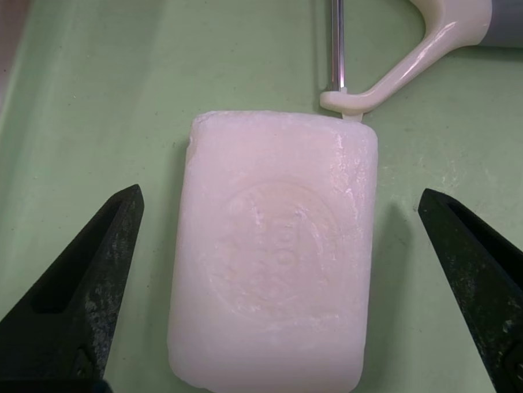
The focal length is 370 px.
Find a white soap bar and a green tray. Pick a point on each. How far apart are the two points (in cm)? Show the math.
White soap bar: pixel (273, 254), depth ≈ 10.9 cm
Green tray: pixel (88, 115), depth ≈ 14.0 cm
Offset across the image ≈ 8.4 cm
Depth offset = 14.0 - 10.9 = 3.1 cm
Straight-line distance = sqrt(offset across the image^2 + depth offset^2) = sqrt(8.4^2 + 3.1^2) = 9.0 cm
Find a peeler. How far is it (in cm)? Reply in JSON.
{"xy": [406, 63], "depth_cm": 13.2}
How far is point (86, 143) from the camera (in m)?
0.139
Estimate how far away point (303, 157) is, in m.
0.111
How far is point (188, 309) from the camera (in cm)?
10.8
